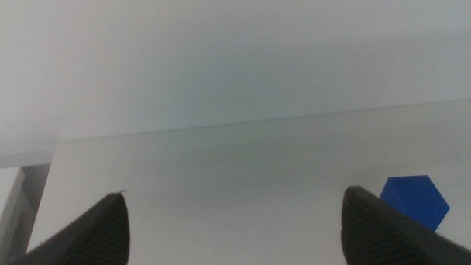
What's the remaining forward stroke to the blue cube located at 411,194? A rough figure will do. about 26 cm
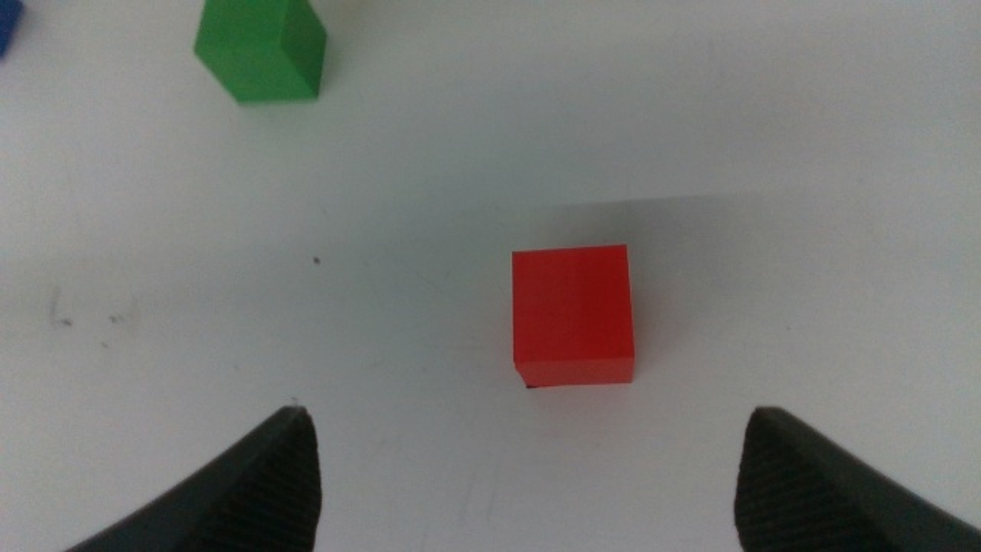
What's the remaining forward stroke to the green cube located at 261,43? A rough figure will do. about 29 cm
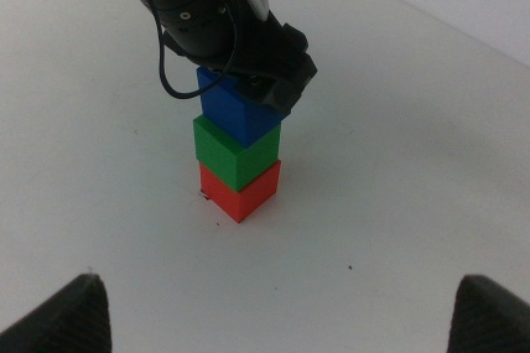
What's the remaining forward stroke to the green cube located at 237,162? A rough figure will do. about 30 cm
